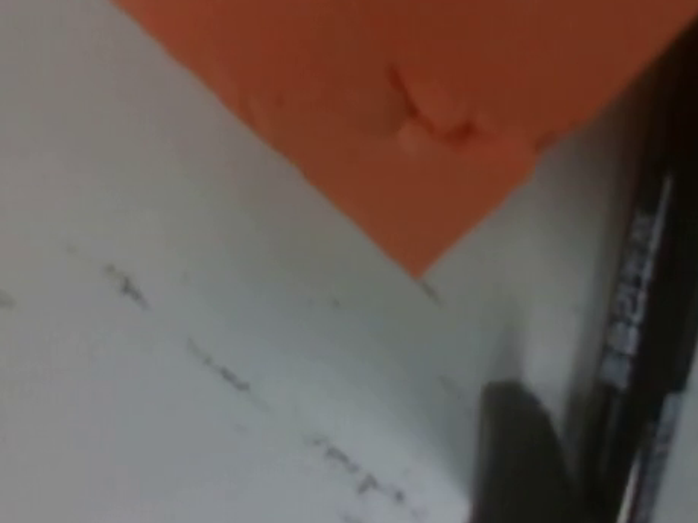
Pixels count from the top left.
Query: Point 254,218 — depth? Measure in cm. Roughly is fine. Leave out the unit.
Result: 12
Query: From the camera, how far is point 472,376? Measure in cm. Roughly is fine. Leave out the unit.
Result: 13
Query: How far does the camera sit from point 345,244? Measure in cm. Roughly is fine. Leave out the unit.
Result: 12
Query: How far into the scene is point 493,306, counting from the camera? Measure in cm. Roughly is fine. Leave out the unit.
Result: 12
Query: distance camera point 589,313
Measure in cm. Roughly is fine. Leave out the unit.
Result: 13
Query: the camera and point 566,186 more than 20 cm apart? (Y/N)
Result: N
Query: Is point 49,286 out past 20 cm from the camera? (Y/N)
Result: N
